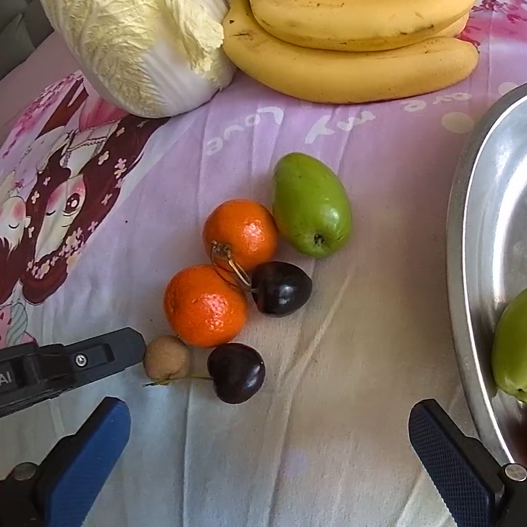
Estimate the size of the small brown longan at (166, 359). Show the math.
Actual size ≈ 2.3 cm
Endpoints: (160, 337), (173, 380)
Size in the image = √((173 - 160)² + (380 - 337)²) = 45 px
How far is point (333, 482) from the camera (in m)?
0.13
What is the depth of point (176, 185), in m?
0.21
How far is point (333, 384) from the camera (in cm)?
14.5
